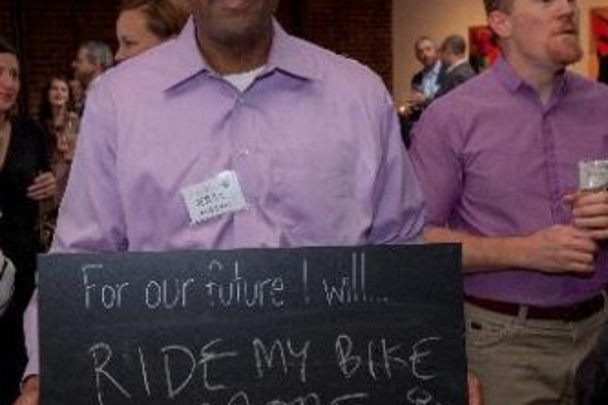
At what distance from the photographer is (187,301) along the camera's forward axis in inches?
54.2

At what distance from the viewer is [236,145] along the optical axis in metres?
1.64

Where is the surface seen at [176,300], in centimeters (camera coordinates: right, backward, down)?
(-20, -138, 15)

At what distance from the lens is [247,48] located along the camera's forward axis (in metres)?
1.68

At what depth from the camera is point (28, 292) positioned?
2.78 meters

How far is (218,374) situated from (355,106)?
583 mm

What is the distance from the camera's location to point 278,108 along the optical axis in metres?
1.67

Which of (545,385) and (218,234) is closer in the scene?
(218,234)

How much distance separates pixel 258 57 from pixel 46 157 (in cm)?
150

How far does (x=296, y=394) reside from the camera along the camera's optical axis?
4.61 ft

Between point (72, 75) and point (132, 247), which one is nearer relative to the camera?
point (132, 247)

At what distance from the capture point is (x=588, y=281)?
7.30ft

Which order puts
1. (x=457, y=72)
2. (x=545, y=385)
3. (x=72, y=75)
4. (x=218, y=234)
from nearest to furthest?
1. (x=218, y=234)
2. (x=545, y=385)
3. (x=457, y=72)
4. (x=72, y=75)

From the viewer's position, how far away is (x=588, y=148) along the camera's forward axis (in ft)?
7.41

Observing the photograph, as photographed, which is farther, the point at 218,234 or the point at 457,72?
the point at 457,72

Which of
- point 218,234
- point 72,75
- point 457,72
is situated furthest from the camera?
point 72,75

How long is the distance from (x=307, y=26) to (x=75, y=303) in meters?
10.5

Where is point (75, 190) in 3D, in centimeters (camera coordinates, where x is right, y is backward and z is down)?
(-42, -164, -2)

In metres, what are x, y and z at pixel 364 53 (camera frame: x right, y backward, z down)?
(0.82, -12.45, -2.04)

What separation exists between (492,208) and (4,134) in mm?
1605

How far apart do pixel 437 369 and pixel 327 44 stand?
35.1ft

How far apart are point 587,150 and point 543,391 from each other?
1.93 ft

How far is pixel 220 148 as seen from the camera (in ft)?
5.36
